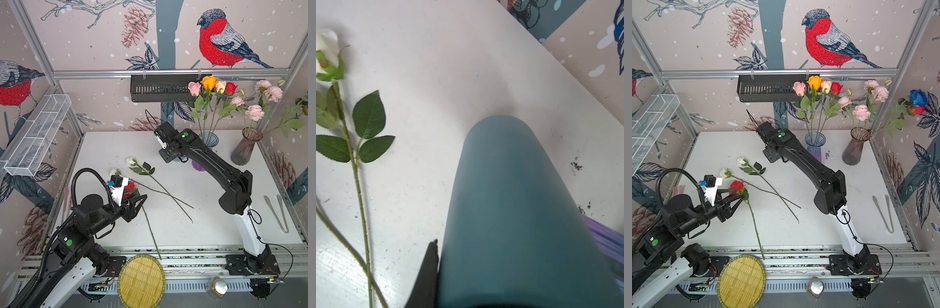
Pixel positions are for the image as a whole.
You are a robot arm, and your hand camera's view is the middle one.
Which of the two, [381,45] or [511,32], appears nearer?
[381,45]

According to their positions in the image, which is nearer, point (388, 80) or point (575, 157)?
point (388, 80)

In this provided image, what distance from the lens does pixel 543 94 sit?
35.2 cm

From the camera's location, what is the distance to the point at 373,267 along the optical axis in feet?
0.77

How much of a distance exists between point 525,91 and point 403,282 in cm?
36.2

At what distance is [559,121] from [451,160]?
0.23 metres

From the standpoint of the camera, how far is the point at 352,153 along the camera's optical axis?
21.9 cm

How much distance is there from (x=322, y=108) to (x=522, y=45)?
0.35 meters

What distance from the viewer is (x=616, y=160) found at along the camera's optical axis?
16.35 inches

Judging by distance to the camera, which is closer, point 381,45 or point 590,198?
point 381,45

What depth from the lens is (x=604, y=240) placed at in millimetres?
198

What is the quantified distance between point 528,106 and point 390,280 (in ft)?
1.16

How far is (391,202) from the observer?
0.806ft

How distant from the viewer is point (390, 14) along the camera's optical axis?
25.2 cm

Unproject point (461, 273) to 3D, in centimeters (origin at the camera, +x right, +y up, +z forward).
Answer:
(-0.4, -4.1, 6.4)

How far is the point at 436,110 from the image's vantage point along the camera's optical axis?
27.5 cm

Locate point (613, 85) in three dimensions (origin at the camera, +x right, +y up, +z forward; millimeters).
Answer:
(277, 127, 383)
